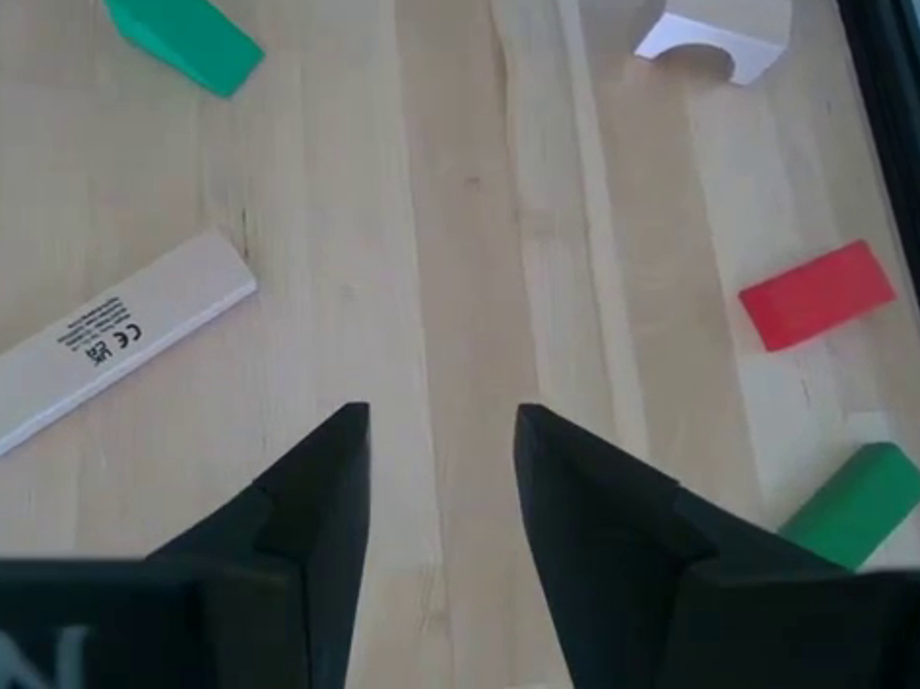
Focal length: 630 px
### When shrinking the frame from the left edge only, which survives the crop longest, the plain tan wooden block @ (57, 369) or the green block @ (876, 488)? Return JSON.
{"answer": "the green block"}

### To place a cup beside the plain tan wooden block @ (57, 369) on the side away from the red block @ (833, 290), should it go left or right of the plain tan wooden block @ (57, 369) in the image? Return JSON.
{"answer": "left"}

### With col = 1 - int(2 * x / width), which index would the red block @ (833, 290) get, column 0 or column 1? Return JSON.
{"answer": "column 0"}

